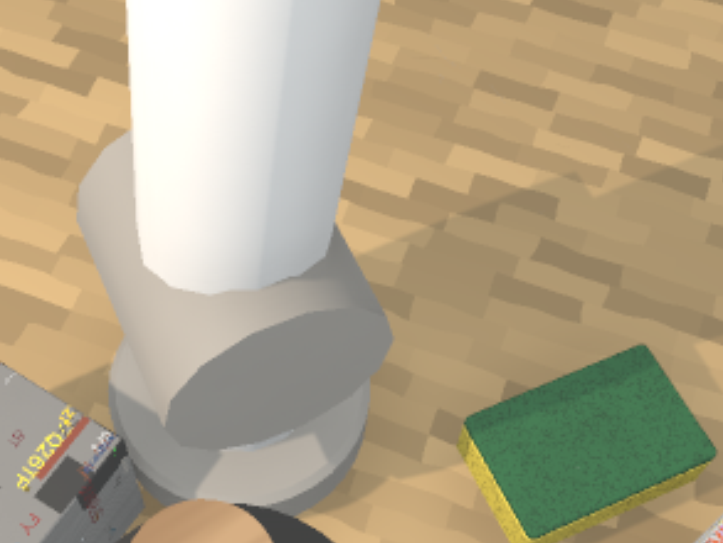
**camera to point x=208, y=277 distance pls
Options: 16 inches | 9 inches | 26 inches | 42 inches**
16 inches

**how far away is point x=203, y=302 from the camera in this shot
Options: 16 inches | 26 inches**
16 inches

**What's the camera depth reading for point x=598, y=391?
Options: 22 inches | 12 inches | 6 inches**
22 inches

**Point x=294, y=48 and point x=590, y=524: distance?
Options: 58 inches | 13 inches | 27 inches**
13 inches

